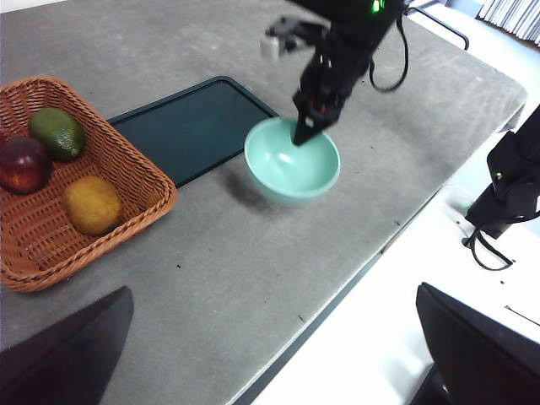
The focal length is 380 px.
Operator: Fingertips to the dark red-purple fruit, what's the distance?
Robot: 17.1 inches
Operator: distance left right from fingers to the brown wicker basket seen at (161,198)?
Robot: Left 5.3 inches
Operator: how far is the brown wicker basket in front of gripper along the direction its pointing
Robot: 12.4 inches
